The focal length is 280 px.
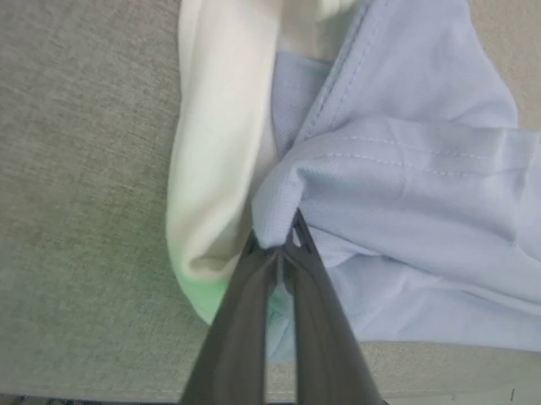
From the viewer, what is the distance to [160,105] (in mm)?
97

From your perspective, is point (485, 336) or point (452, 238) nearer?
point (452, 238)

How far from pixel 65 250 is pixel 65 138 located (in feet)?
0.123

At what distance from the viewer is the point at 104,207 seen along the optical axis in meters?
0.095

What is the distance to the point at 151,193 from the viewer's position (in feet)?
0.329

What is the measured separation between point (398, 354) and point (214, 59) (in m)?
0.205

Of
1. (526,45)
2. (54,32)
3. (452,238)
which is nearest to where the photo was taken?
(54,32)

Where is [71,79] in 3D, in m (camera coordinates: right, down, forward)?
(-0.063, -0.039, 0.084)

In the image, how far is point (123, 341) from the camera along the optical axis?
0.108 metres

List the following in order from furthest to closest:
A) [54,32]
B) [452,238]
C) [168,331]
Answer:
1. [452,238]
2. [168,331]
3. [54,32]

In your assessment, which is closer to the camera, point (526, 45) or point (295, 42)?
point (295, 42)

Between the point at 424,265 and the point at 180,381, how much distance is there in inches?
5.02

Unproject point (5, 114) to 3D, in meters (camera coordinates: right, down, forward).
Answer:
(-0.079, -0.026, 0.078)

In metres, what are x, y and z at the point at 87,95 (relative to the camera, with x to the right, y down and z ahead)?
(-0.059, -0.035, 0.086)

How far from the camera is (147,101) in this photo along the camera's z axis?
95mm

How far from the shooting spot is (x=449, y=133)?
12.2 centimetres

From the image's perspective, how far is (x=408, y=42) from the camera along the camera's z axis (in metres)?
0.126

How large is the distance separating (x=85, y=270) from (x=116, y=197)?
1.11 inches

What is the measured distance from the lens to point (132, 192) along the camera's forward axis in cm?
9.7

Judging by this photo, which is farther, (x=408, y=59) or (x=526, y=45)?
(x=526, y=45)

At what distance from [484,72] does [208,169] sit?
0.531 ft

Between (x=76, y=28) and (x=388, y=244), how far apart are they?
145mm

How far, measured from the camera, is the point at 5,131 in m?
0.079
